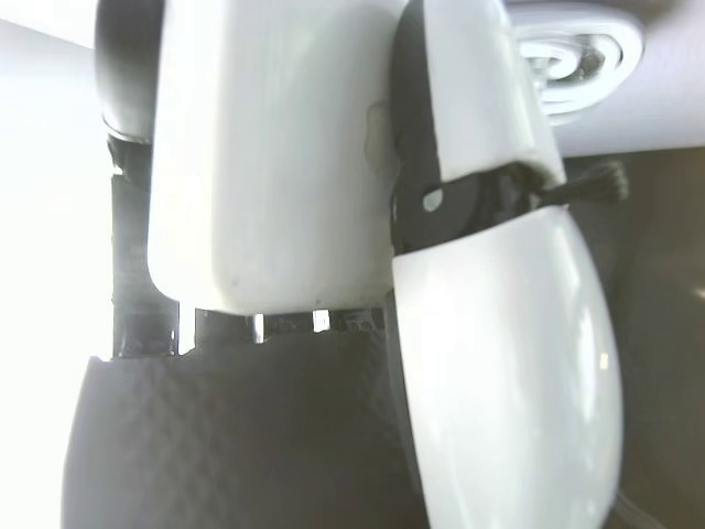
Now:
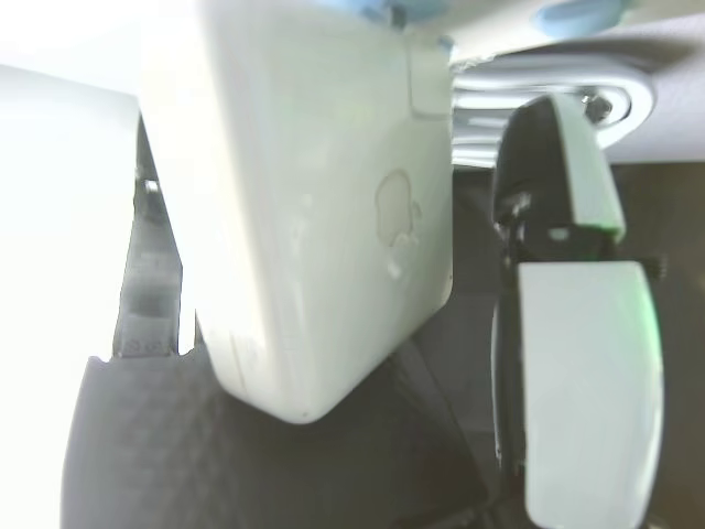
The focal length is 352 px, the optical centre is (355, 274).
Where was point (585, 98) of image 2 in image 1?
[581, 50]
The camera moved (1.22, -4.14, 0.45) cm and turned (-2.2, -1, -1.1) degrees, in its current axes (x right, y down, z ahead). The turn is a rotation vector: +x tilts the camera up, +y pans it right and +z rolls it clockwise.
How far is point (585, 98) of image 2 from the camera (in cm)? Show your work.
In image 1: (581, 50)
Lens distortion: too large to triangulate
Estimated depth: about 18.3 cm
